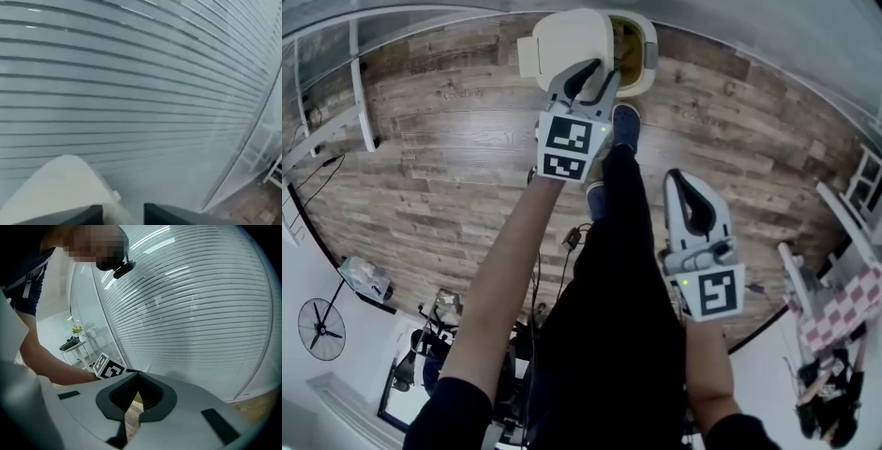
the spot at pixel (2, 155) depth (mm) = 202
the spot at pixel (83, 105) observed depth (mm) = 249
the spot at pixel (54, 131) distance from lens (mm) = 238
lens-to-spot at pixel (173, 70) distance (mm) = 315
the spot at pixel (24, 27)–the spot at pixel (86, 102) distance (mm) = 136
